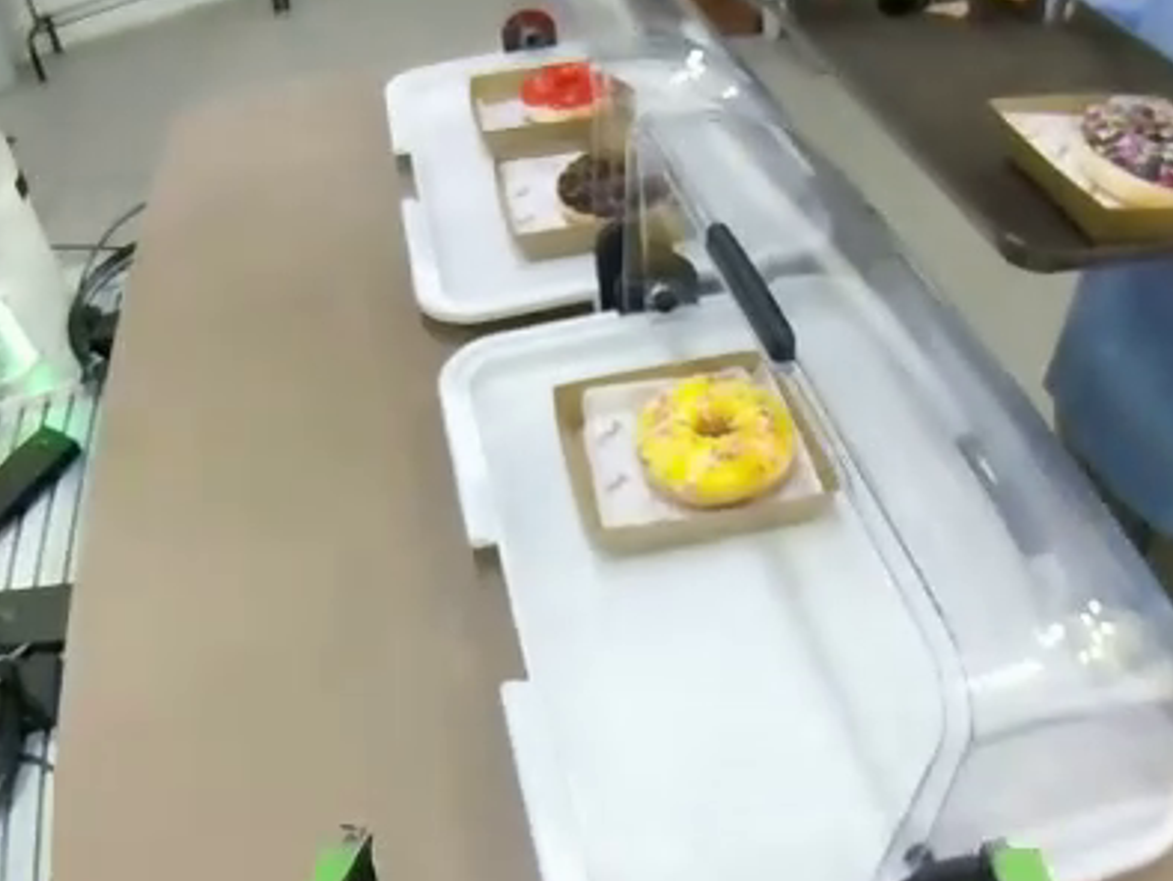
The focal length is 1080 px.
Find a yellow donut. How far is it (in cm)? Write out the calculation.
Location: (716, 433)
Edge pixels: (638, 441), (793, 441)
Apparent size = 793 - 638 = 155 px
Actual size ≈ 9.1 cm
Depth = focal length * actual size / apparent size = 1080 * 9.1 / 155 = 63.4 cm
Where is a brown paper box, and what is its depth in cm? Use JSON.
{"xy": [766, 513], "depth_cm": 60.5}
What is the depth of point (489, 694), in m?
0.57
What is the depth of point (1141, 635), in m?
0.38
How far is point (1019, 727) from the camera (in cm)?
34.7
